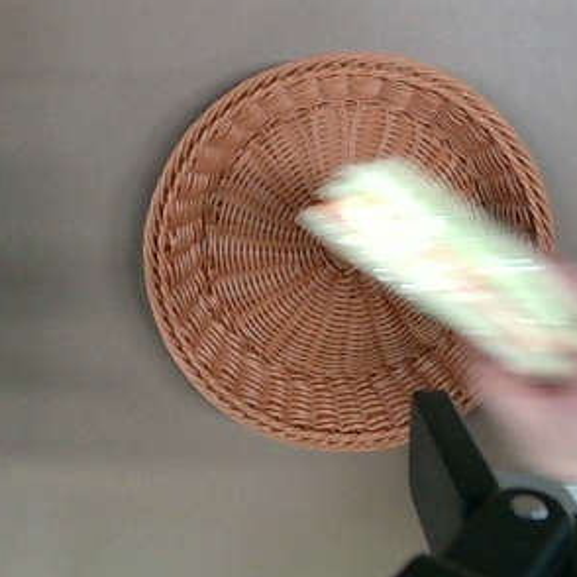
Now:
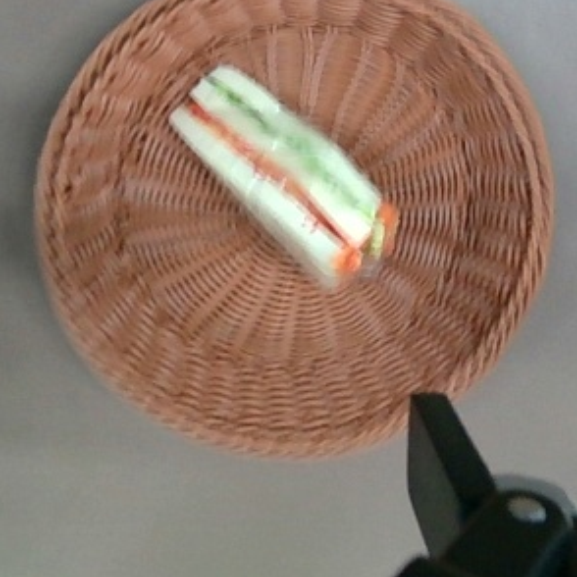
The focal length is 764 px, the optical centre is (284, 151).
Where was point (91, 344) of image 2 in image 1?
[194, 369]
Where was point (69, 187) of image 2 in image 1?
[168, 246]
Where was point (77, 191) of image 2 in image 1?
[174, 249]
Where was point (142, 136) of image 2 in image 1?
[219, 201]
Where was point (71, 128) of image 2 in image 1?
[167, 201]
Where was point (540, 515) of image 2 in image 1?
on the gripper
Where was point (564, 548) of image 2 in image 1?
on the gripper
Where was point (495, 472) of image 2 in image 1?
[535, 455]
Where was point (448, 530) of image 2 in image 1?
on the gripper
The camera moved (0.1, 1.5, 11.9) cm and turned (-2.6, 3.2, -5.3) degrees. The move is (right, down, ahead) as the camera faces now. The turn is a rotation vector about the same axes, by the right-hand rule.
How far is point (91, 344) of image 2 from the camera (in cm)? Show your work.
Same point in image 1: (194, 369)
Lens distortion: small
Corrected for the turn = (194, 369) rotated by (2.6, -3.2, 5.3) degrees = (134, 323)
Shift in x = 134 - 91 = 43 px
Pixels from centre = 134 - 284 = -150 px
Depth = (focal length * move right - pixels from centre * move ahead) / shift = (764 * 0.1 - (-150) * 11.9) / 43 = (76.4 - (-1785)) / 43 = 1861.4 / 43 = 43.3 cm
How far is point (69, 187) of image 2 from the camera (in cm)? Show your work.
Same point in image 1: (168, 246)
Lens distortion: small
Corrected for the turn = (168, 246) rotated by (2.6, -3.2, 5.3) degrees = (118, 199)
Shift in x = 118 - 69 = 49 px
Pixels from centre = 118 - 284 = -166 px
Depth = (focal length * move right - pixels from centre * move ahead) / shift = (764 * 0.1 - (-166) * 11.9) / 49 = (76.4 - (-1975.4)) / 49 = 2051.8 / 49 = 41.9 cm
